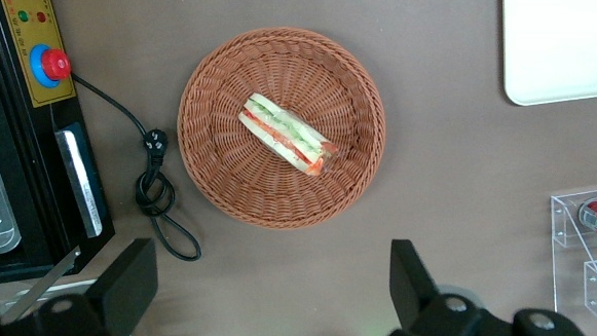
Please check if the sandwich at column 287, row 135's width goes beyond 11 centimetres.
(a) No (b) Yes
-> (a) No
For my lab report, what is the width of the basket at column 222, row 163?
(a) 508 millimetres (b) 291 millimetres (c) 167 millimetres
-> (b) 291 millimetres
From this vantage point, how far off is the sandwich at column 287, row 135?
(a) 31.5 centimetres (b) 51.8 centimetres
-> (b) 51.8 centimetres
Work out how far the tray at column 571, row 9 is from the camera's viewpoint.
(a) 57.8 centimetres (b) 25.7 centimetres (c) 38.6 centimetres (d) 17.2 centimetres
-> (a) 57.8 centimetres
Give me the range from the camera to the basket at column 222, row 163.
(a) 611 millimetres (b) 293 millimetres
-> (a) 611 millimetres
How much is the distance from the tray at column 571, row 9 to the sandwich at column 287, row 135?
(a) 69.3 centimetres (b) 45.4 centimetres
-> (b) 45.4 centimetres
